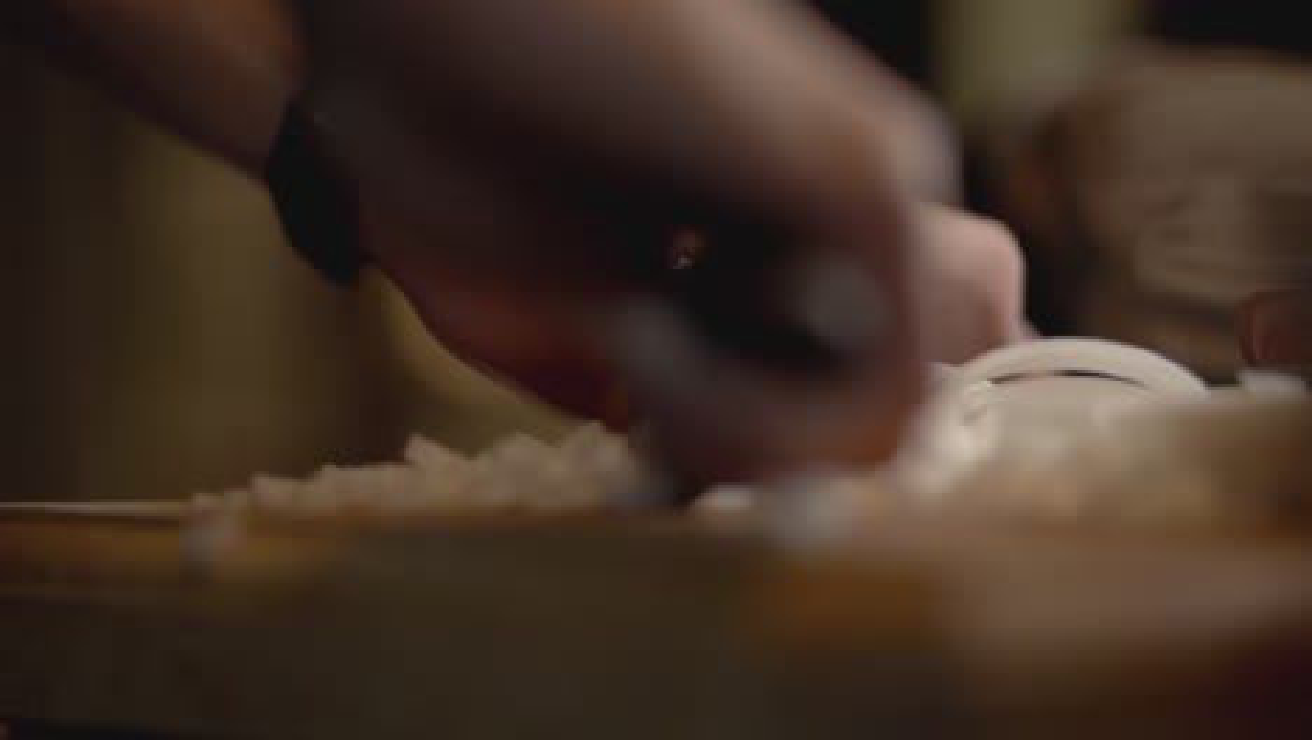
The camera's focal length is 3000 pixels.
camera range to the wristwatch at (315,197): 26.2 inches
